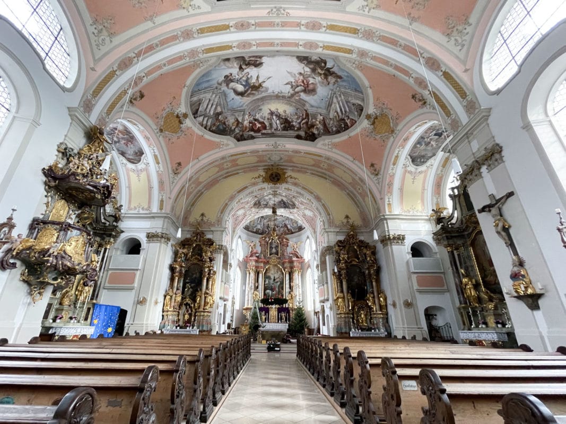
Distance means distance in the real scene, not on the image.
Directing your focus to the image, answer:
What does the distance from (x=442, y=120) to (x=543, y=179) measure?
12.4 feet

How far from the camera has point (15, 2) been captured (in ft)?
17.0

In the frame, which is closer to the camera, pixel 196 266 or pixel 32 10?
pixel 32 10

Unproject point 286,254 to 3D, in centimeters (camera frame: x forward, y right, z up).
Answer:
(2638, 32, -428)

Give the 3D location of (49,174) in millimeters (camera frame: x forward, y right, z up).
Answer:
(5457, -4914, 797)

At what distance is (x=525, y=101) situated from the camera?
17.8 feet

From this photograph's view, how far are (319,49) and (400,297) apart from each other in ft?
33.3

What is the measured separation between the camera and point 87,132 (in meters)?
6.70

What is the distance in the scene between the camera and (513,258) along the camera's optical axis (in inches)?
213

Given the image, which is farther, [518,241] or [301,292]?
[301,292]

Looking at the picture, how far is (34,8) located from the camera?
5.50m

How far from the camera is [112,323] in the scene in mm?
10461

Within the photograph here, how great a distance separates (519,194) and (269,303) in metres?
18.9

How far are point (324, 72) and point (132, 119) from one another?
756 cm

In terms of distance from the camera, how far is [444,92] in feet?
24.7

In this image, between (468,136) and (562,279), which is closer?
(562,279)

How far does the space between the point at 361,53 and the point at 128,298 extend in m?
13.0

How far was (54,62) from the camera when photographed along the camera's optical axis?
6020 mm

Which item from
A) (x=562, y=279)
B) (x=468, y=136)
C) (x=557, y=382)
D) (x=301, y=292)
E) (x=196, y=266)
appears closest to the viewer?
(x=557, y=382)

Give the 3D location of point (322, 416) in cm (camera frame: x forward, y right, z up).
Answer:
(380, 57, -299)

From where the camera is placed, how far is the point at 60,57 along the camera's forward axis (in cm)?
622

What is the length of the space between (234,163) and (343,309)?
9.65 meters

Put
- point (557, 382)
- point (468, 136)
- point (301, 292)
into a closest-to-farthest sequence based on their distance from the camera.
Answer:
point (557, 382), point (468, 136), point (301, 292)
